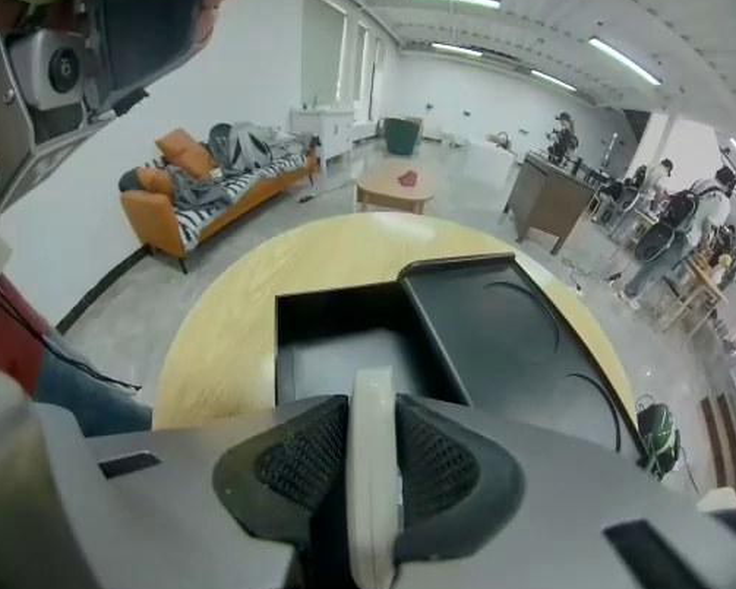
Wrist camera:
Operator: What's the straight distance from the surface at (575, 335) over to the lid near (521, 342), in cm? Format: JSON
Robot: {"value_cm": 7.0}
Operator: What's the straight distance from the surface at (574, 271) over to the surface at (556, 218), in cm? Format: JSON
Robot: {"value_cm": 62.3}
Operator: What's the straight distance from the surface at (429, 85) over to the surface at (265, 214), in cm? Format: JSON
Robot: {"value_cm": 617.9}
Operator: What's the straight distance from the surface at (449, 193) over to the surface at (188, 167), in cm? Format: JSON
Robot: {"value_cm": 299.4}
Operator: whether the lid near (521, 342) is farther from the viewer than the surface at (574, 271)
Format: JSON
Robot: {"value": false}
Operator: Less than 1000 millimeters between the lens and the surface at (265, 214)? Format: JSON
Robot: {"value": false}
